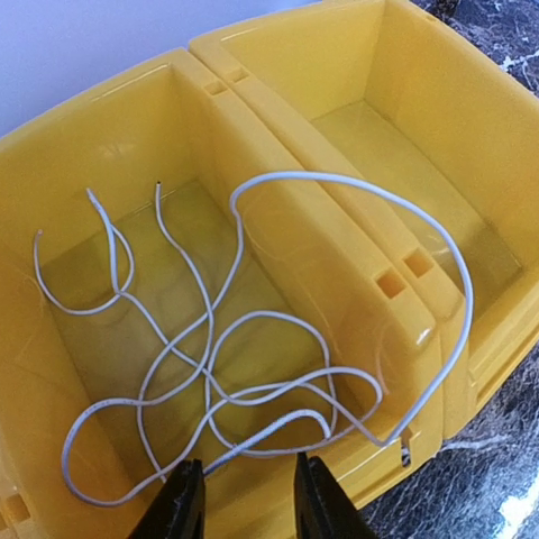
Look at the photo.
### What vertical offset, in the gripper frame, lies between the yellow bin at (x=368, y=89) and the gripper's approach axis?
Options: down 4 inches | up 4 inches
up 4 inches

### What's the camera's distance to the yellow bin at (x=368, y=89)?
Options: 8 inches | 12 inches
8 inches

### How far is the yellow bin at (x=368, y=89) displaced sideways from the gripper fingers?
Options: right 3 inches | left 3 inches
right 3 inches

